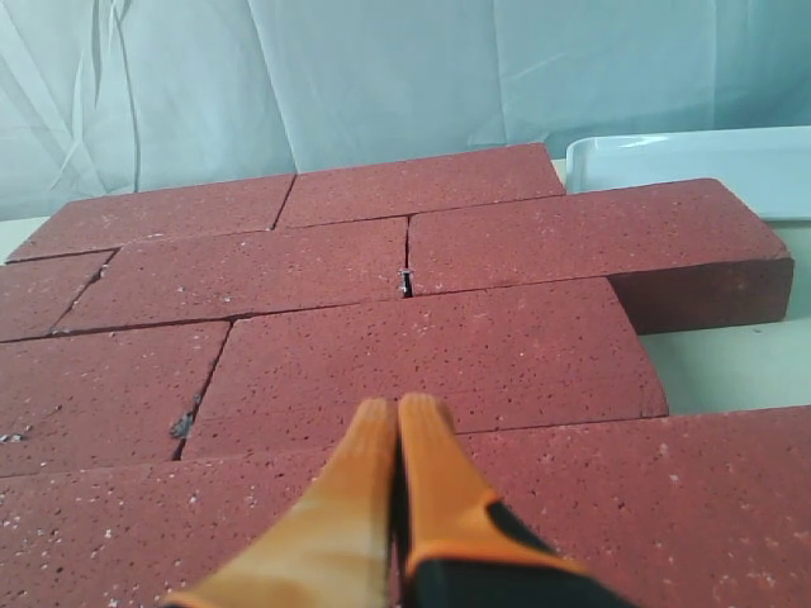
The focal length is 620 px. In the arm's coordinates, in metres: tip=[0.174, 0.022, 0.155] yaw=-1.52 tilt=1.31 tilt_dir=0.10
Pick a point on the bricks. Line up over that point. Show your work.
Bricks: at (418, 348)
Going straight down, the gripper lands: below the image
Error right in the image ~ -0.013 m
Error up in the image ~ 0.186 m
Image right, in the arm's axes = (cos(yaw), sin(yaw)) = (cos(-1.52), sin(-1.52)) = (0.051, -0.999)
Image up, in the arm's axes = (-sin(yaw), cos(yaw)) = (0.999, 0.051)
Move = error right * image right + error up * image up = -0.013 * (0.051, -0.999) + 0.186 * (0.999, 0.051) = (0.185, 0.022) m
Goal = tip + move = (0.174, 0.022) + (0.185, 0.022) = (0.359, 0.044) m
Length of the move = sqrt(0.185**2 + 0.022**2) = 0.186 m
Lined up before the move (within 0.02 m)? 0.186 >= 0.02, so no
